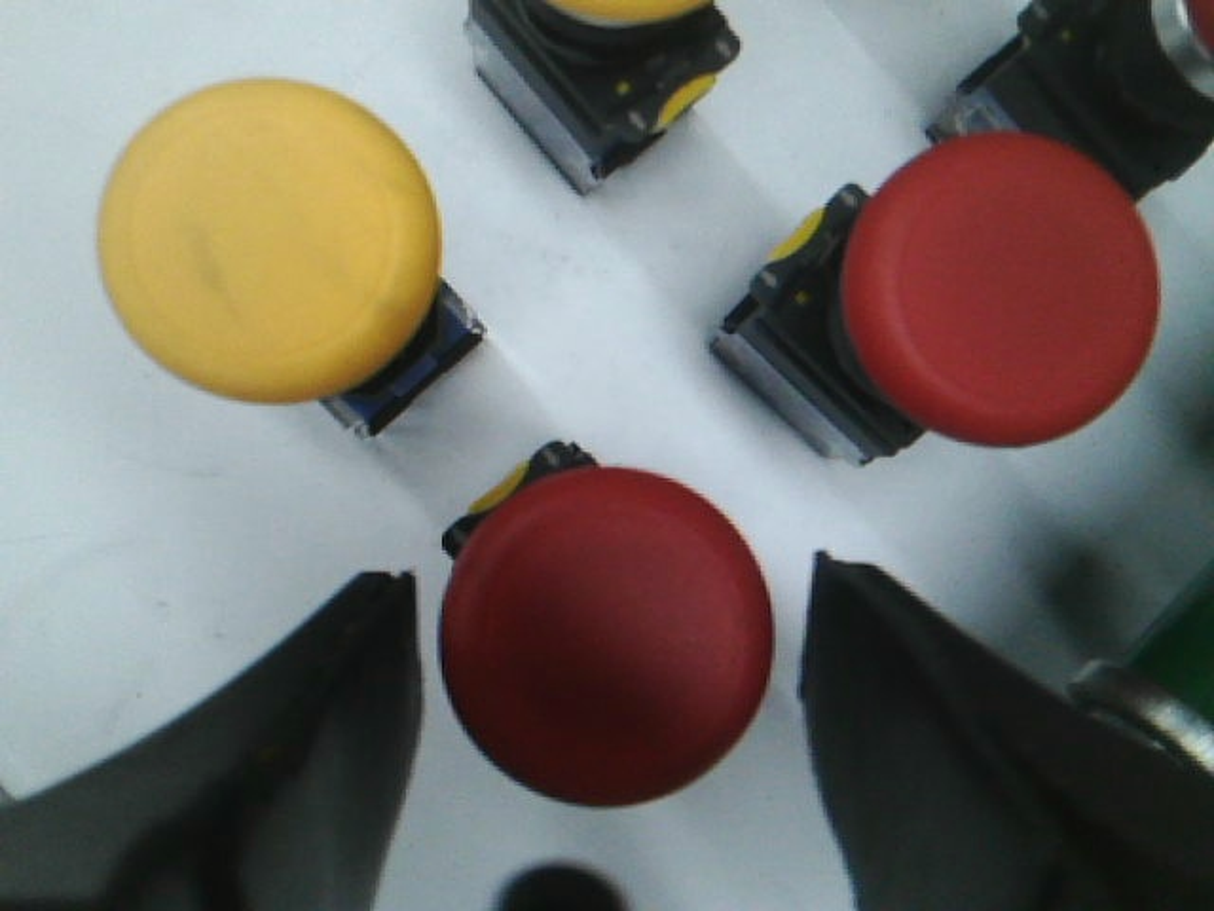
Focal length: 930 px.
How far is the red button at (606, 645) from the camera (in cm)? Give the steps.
Actual span ~ 3.7 cm
Endpoints: (606, 469), (606, 803)
Span in the image = 803 - 469 = 334 px
Distance from the camera = focal length * actual span / span in the image = 930 * 3.7 / 334 = 10.3 cm
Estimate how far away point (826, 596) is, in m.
0.108
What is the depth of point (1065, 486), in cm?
19.0
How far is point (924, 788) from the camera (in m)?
0.081
